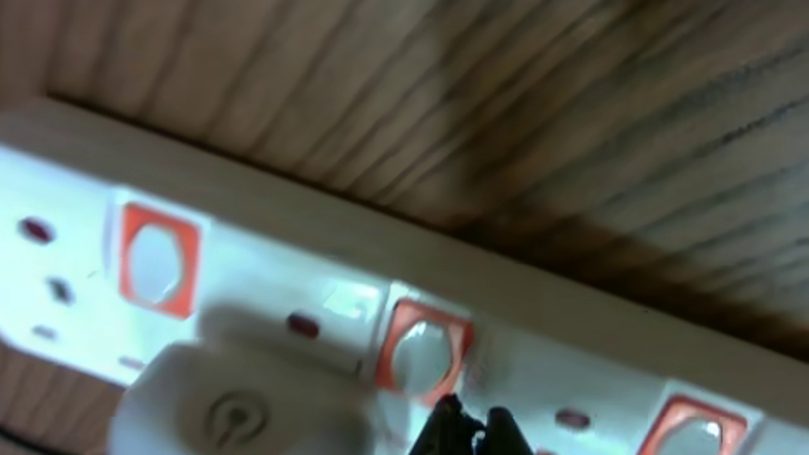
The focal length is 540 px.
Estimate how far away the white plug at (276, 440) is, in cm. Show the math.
True size: about 4.8 cm
Edges: (112, 440), (374, 440)
Size in the image = 374 - 112 = 262 px
Depth = focal length * true size / size in the image = 540 * 4.8 / 262 = 9.9 cm
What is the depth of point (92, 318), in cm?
11.4
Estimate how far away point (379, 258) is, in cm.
10.1
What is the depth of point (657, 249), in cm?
10.3
